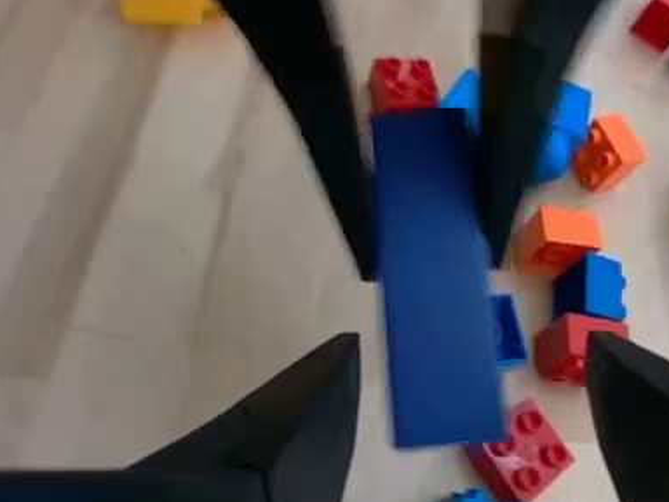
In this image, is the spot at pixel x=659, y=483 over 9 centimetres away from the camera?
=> nope
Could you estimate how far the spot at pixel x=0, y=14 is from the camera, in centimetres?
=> about 29.1 centimetres
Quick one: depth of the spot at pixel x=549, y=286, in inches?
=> about 10.9 inches
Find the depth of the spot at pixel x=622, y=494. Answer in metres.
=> about 0.081 metres
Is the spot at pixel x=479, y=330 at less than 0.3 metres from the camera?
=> yep
